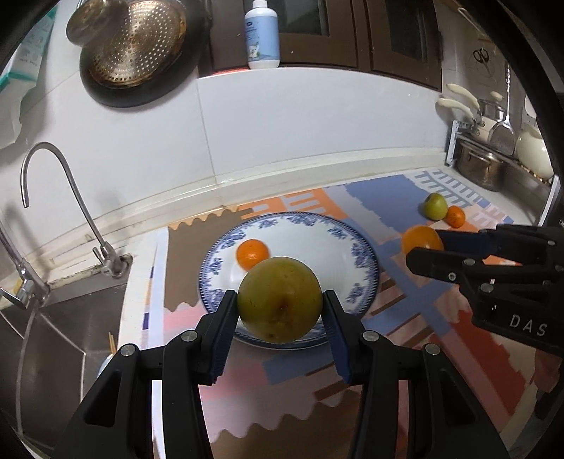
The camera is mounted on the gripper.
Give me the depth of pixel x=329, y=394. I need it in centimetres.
About 14.6 centimetres.
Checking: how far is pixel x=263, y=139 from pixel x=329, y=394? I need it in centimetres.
Approximately 38.6 centimetres.
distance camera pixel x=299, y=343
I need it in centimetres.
It's 17.5 centimetres away.
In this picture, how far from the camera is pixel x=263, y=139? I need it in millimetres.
I'd say 363 millimetres.
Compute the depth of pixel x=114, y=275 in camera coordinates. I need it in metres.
About 0.291 metres.
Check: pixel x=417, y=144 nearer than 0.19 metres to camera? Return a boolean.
false
